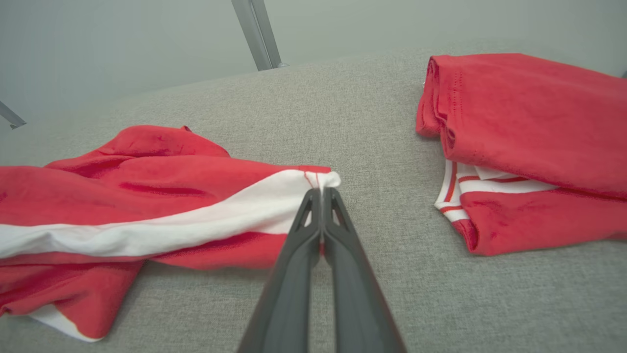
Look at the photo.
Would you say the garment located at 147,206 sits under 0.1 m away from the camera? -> No
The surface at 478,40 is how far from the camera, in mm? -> 336 mm
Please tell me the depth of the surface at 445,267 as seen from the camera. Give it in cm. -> 14.2 cm
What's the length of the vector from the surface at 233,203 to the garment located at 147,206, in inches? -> 2.6 in
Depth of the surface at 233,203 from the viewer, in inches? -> 4.9 in
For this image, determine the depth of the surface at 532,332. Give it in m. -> 0.117 m
